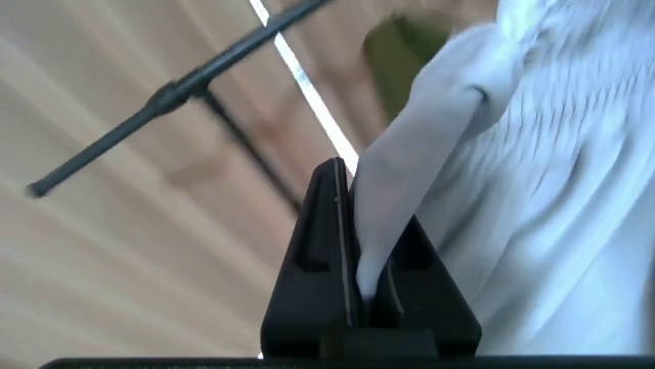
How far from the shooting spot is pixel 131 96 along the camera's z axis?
0.634m

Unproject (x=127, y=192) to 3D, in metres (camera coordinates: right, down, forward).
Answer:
(-0.460, 0.018, 0.779)

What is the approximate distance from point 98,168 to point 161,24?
1.179 ft

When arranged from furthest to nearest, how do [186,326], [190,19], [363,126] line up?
1. [186,326]
2. [363,126]
3. [190,19]

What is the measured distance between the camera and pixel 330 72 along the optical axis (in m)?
0.709

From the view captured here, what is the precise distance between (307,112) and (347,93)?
100 millimetres

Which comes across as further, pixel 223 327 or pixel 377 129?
pixel 223 327

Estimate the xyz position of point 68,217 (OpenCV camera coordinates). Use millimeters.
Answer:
(-599, 79, 774)

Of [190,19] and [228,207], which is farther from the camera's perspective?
[228,207]

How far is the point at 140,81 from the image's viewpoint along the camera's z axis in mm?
623

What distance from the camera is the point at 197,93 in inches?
17.94

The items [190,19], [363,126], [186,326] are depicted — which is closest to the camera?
[190,19]

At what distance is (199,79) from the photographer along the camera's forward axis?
438 mm

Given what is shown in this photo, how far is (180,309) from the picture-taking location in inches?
42.33

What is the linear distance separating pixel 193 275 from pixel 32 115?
1.888 ft

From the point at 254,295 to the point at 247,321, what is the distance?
148mm

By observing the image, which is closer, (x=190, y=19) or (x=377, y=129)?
(x=190, y=19)

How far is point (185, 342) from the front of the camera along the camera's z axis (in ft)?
3.894

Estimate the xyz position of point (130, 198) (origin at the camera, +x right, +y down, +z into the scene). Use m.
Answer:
(-0.460, 0.033, 0.790)

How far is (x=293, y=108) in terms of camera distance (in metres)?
0.747

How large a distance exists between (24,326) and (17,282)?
190 millimetres

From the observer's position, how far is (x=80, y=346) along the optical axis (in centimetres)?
103.9

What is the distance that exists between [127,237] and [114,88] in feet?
1.342
